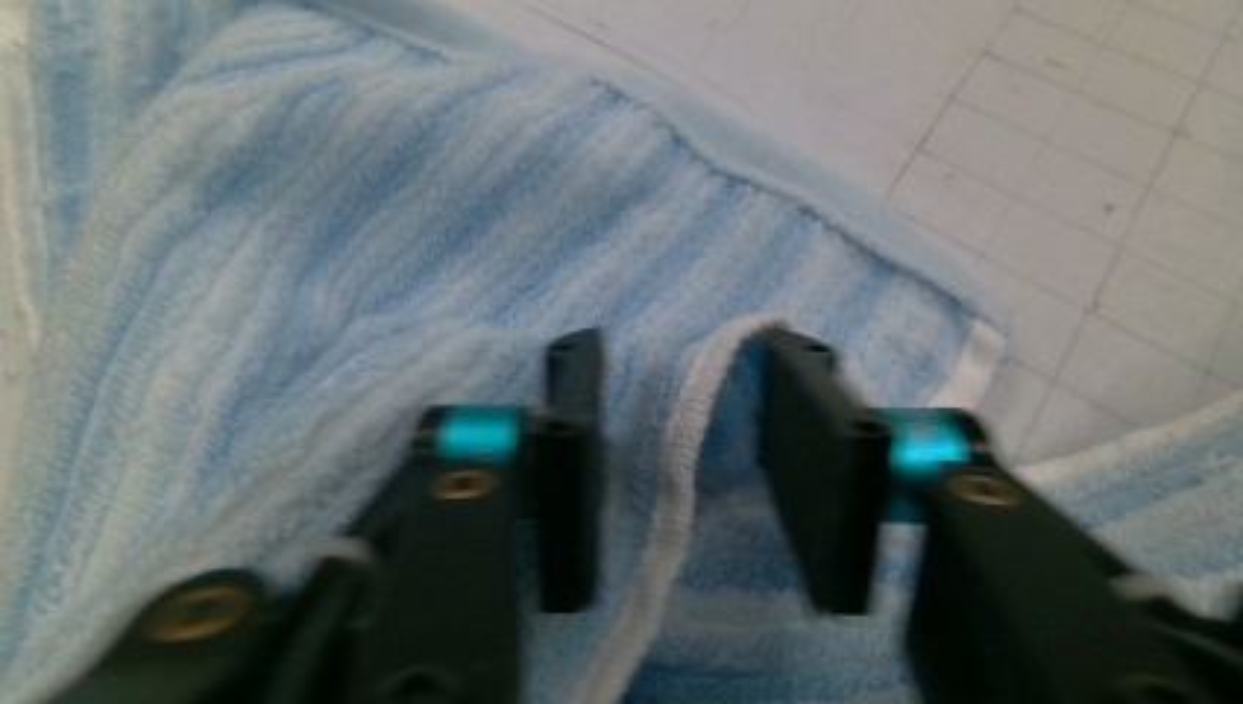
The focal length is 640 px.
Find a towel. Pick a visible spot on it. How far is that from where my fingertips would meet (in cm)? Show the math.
Where the fingertips would meet: pixel (676, 394), depth: about 11.4 cm
Towel: pixel (347, 198), depth: about 12.4 cm
Ahead = object depth - fingertip depth = 12.4 - 11.4 = 1.0 cm
Right of the fingertips: about -6.3 cm
Down from the fingertips: about -3.8 cm
Straight-line distance = sqrt(ahead^2 + right^2 + down^2) = sqrt(1.0^2 + (-6.3)^2 + (-3.8)^2) = 7.4 cm
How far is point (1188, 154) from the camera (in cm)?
15.0
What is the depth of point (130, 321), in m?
0.115
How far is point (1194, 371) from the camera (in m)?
0.128
